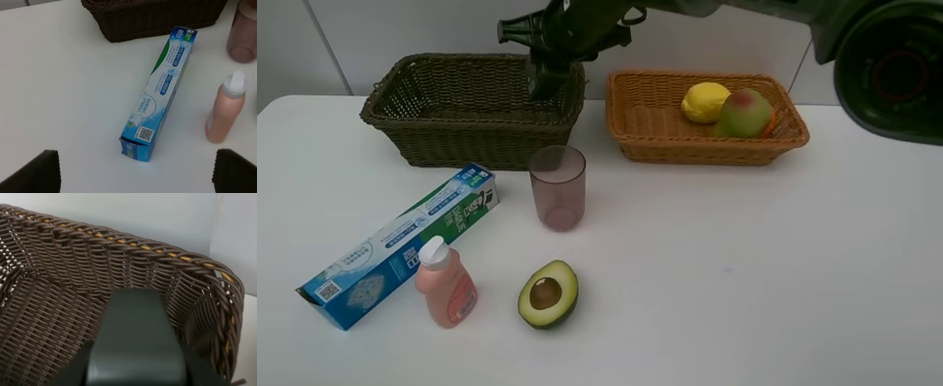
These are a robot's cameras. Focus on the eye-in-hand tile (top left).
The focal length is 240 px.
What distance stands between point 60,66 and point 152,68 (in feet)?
0.579

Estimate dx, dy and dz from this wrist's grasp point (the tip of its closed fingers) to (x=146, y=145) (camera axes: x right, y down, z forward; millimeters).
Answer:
(16, 29, 181)

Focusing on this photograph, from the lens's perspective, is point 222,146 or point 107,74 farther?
point 107,74

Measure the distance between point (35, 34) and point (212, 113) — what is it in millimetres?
399

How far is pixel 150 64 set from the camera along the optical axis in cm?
46.0

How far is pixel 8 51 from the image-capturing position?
49.6 centimetres

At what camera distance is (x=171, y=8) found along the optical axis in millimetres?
448

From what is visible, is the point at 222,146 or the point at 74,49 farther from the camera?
the point at 74,49

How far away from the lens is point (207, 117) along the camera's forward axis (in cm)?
39.0

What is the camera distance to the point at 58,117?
1.320 ft

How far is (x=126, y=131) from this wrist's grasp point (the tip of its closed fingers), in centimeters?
19.4

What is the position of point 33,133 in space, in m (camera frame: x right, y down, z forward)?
(-0.154, 0.056, 0.387)

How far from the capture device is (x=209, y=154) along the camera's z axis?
0.354 meters

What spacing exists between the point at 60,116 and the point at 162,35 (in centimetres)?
26.2

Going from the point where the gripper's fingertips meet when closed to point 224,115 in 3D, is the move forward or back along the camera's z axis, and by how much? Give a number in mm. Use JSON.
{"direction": "forward", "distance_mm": 180}

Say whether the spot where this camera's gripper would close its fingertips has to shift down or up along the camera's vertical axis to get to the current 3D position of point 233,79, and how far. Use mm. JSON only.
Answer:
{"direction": "up", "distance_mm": 52}

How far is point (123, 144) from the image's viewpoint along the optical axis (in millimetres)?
325

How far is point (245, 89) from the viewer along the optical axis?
284 millimetres

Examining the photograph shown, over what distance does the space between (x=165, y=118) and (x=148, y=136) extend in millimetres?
81

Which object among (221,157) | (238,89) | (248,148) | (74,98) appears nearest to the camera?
(221,157)

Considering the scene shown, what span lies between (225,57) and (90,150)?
299 mm

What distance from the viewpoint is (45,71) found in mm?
461

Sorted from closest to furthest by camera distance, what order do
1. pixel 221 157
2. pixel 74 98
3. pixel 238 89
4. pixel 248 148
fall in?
pixel 221 157 < pixel 238 89 < pixel 248 148 < pixel 74 98

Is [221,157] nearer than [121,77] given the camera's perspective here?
Yes

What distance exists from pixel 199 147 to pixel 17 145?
27.5 centimetres

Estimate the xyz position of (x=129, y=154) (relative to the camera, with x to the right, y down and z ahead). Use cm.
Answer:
(-0.2, 7.9, 34.6)

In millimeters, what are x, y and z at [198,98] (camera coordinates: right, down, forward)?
(113, 0, 411)
